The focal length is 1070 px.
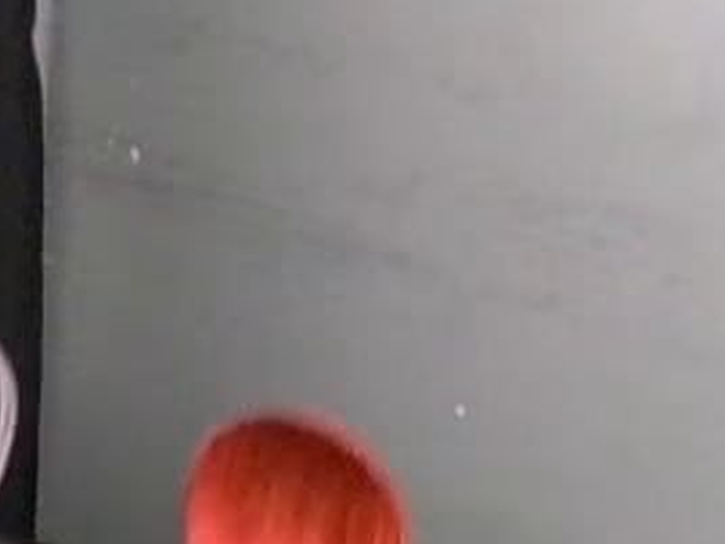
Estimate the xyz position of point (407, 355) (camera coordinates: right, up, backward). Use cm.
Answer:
(3.5, -6.6, -83.4)

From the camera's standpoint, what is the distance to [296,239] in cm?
85.7

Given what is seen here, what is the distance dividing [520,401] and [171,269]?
32.0 cm

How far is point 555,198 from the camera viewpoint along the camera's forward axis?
76.1cm

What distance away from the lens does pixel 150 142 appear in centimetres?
90.0

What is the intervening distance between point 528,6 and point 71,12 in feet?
1.320

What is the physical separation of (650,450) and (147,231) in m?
0.452

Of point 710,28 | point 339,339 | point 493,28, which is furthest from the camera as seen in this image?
point 339,339

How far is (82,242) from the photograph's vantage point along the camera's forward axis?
0.951 meters

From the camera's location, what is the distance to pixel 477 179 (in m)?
0.784

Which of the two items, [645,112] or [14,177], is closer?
[645,112]

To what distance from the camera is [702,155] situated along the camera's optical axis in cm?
71.4

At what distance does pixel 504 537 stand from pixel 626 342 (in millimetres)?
187

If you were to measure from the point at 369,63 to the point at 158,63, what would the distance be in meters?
0.192

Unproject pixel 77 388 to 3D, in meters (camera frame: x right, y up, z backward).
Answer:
(-0.266, -0.109, -0.987)

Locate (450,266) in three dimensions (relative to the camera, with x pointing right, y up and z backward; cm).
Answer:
(6.6, 0.4, -80.5)

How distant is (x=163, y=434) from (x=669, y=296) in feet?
1.520

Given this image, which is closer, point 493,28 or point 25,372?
point 493,28

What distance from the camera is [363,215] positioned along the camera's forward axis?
827 millimetres

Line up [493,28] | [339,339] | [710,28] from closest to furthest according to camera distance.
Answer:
[710,28], [493,28], [339,339]

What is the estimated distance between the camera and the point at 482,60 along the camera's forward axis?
0.765 meters

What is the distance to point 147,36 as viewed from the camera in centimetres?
88.2

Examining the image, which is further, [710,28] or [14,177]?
[14,177]
